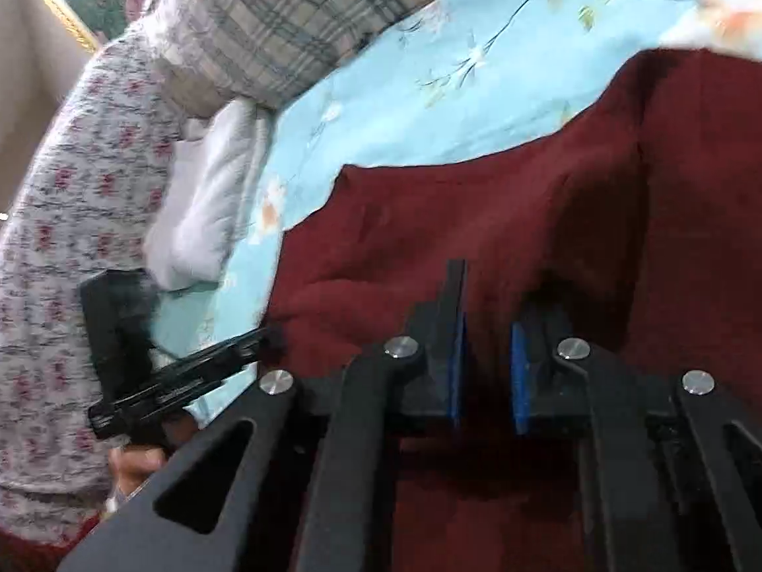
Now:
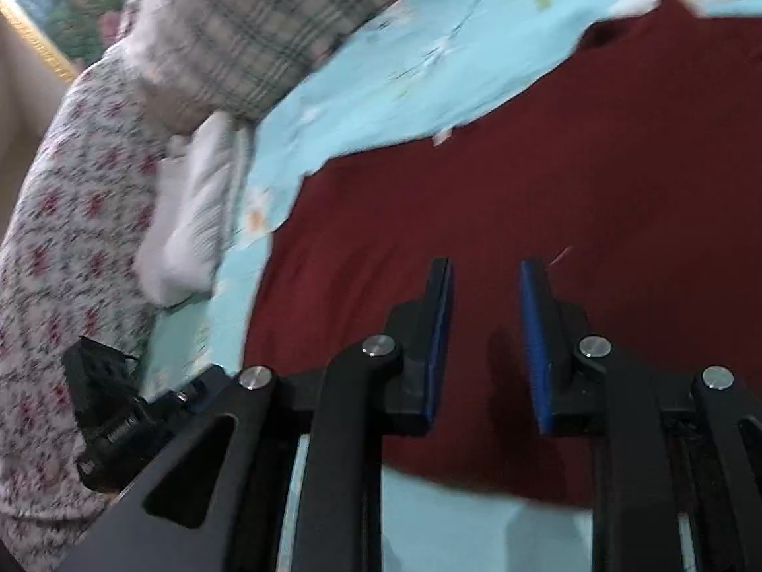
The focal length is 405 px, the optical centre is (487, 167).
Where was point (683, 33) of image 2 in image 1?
[739, 76]
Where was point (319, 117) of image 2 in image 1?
[342, 117]
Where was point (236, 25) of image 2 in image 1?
[262, 13]
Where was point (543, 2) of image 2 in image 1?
[587, 21]
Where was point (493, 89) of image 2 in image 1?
[529, 110]
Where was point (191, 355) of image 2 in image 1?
[194, 343]
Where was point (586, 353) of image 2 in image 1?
on the gripper
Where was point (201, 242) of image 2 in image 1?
[212, 231]
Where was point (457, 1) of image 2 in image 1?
[495, 10]
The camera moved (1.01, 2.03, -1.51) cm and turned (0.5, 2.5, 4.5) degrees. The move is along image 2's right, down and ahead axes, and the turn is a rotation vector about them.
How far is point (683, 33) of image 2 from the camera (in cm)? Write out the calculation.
Same point in image 1: (739, 76)
Lens distortion: too large to triangulate
Depth: about 20.6 cm
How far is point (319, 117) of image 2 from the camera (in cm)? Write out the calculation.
Same point in image 1: (342, 117)
Lens distortion: too large to triangulate
Depth: about 49.0 cm
